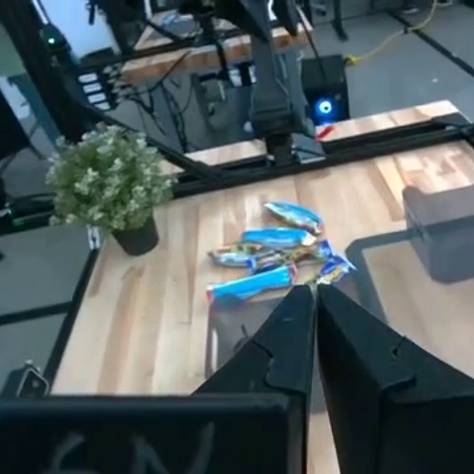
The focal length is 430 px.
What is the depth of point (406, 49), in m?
3.676
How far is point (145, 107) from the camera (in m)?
1.877
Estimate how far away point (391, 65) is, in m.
3.463
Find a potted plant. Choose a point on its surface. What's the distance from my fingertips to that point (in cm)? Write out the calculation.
Where the fingertips would meet: at (321, 306), depth ≈ 10.9 cm
Potted plant: at (112, 184), depth ≈ 61.1 cm
Ahead = object depth - fingertip depth = 61.1 - 10.9 = 50.2 cm
Right of the fingertips ≈ -25.0 cm
Down from the fingertips ≈ -8.7 cm
Distance = sqrt(ahead^2 + right^2 + down^2) = sqrt(50.2^2 + (-25.0)^2 + (-8.7)^2) = 56.8 cm
